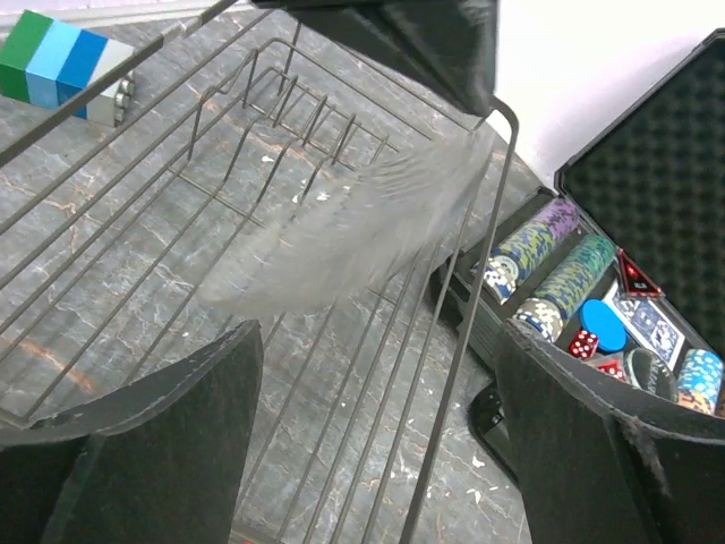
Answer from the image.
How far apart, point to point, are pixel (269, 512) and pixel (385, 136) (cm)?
Around 38.5 cm.
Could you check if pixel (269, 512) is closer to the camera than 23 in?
Yes
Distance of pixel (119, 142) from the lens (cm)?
Roughly 39.7 cm from the viewpoint.
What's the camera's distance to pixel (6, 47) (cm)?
That's 36.1 cm.
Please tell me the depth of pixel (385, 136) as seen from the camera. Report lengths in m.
Its depth is about 0.534 m.
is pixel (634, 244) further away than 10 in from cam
Yes
